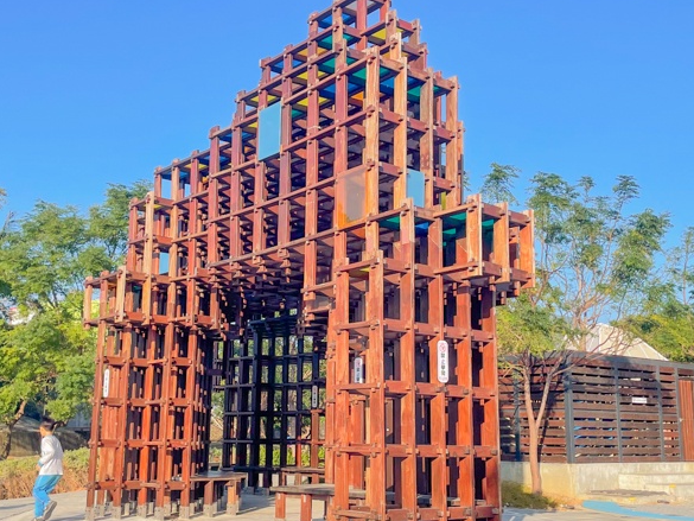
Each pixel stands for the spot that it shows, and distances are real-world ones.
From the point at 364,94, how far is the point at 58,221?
23.4 meters

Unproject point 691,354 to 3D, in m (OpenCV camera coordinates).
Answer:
(12.12, 3.31, 26.23)

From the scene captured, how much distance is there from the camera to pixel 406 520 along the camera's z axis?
8.53 meters

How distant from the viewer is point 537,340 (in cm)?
1896

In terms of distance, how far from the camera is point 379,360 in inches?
341

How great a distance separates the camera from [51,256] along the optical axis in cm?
3054

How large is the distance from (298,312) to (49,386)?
19.1 meters

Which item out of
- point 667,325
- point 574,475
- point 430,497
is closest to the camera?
point 430,497

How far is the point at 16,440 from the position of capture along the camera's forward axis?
40.3m

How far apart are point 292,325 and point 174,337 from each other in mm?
3562

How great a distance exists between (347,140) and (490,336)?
11.4ft

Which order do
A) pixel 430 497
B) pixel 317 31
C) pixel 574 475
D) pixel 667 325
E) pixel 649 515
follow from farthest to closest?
1. pixel 667 325
2. pixel 574 475
3. pixel 649 515
4. pixel 317 31
5. pixel 430 497

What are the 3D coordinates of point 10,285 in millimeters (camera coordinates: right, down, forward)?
(-13883, 1035, 30530)

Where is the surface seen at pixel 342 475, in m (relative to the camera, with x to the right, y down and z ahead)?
(-0.06, 2.62, 8.98)

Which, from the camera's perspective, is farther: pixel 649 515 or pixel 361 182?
pixel 649 515

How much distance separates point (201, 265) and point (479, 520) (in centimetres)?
750

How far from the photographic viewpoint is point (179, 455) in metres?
13.6

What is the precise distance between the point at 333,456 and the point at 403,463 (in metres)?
1.53

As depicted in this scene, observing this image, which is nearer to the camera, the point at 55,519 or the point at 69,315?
the point at 55,519

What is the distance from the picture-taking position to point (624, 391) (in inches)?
890

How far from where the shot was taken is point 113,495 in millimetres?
13233

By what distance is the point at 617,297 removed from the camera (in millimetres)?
20318
